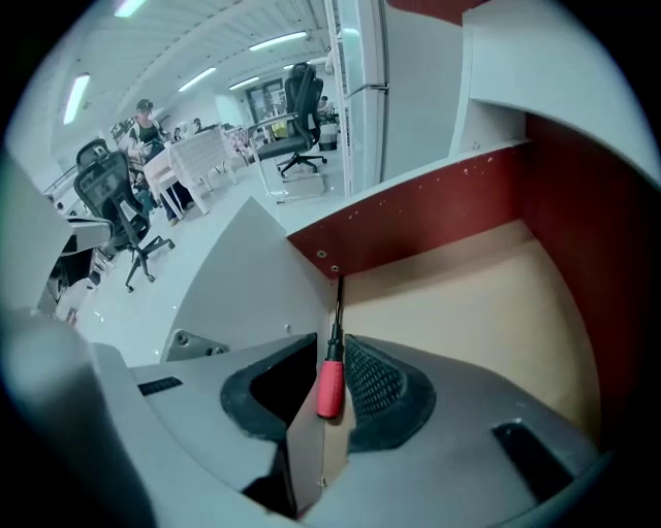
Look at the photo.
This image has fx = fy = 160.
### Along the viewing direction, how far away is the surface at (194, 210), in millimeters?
Roughly 1559 mm

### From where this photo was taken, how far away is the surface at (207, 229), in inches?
Roughly 47.9 in

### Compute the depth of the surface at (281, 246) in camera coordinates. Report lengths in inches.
Roughly 6.5 in

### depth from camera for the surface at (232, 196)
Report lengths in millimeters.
Roughly 1594 mm

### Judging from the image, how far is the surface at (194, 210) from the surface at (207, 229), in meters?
Roughly 0.738 m

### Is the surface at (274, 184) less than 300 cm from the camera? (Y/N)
Y

